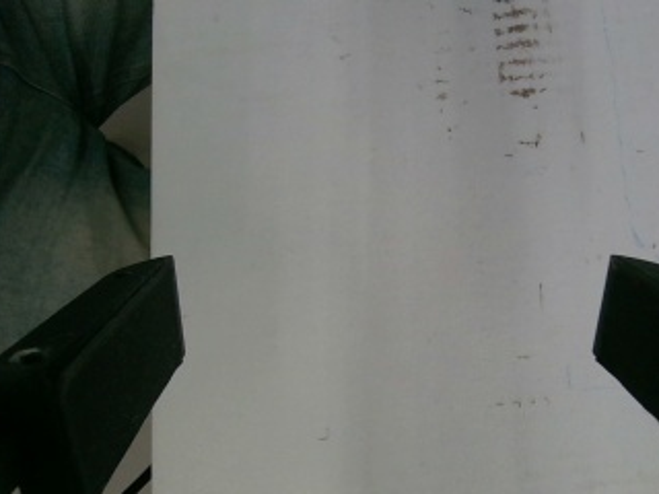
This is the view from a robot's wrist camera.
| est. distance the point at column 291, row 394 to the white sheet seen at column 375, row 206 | 124 mm |
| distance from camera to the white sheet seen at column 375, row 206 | 278 mm |
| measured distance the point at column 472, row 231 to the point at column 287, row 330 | 129 mm |
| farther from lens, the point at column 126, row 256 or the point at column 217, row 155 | the point at column 126, row 256 |
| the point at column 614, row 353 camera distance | 91 mm |
